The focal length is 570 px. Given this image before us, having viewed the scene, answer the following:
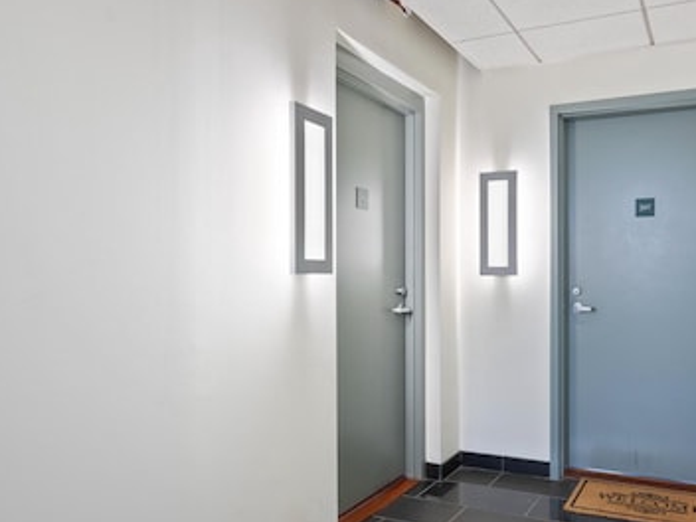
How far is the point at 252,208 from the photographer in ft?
7.45

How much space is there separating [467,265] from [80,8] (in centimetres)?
261

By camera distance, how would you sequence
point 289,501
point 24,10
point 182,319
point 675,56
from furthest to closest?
point 675,56 → point 289,501 → point 182,319 → point 24,10

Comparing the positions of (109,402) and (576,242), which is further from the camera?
(576,242)

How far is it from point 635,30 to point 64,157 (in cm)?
273

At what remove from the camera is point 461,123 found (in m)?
3.79

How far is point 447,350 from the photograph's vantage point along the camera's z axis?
3588 mm

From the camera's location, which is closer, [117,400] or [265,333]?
[117,400]

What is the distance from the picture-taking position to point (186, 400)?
1979 millimetres

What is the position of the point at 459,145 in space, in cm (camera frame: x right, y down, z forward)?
(76, -77, 377)

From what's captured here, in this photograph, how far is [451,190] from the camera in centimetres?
369

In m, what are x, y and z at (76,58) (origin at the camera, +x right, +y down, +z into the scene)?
(-0.70, -0.54, 1.71)

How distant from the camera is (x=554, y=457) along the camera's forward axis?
337cm

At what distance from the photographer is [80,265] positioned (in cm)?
170

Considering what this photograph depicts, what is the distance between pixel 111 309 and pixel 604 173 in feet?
9.32

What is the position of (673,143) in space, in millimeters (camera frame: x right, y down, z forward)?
(1930, -702, 3138)

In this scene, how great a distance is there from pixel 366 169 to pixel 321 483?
1.64m

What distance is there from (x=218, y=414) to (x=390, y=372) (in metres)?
1.46

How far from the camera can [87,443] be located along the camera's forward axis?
170 centimetres

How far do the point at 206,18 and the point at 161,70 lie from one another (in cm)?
29

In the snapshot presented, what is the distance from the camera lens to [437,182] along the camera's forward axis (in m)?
3.52

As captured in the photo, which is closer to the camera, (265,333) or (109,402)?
(109,402)

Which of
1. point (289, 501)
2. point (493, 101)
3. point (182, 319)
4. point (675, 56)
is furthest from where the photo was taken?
point (493, 101)
